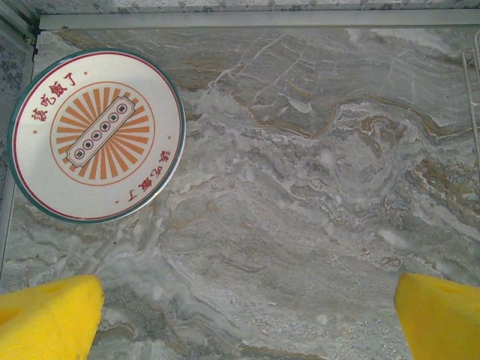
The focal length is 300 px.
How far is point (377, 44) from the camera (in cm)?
35.3
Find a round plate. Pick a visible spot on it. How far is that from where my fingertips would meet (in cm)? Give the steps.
Where the fingertips would meet: at (247, 291), depth ≈ 9.3 cm
Round plate: at (97, 131), depth ≈ 33.9 cm
Ahead = object depth - fingertip depth = 33.9 - 9.3 = 24.6 cm
Right of the fingertips ≈ -17.0 cm
Down from the fingertips ≈ -9.2 cm
Straight-line distance = √(ahead² + right² + down²) = √(24.6² + (-17.0)² + (-9.2)²) = 31.3 cm
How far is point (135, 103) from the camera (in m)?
0.34
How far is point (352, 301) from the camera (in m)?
0.30
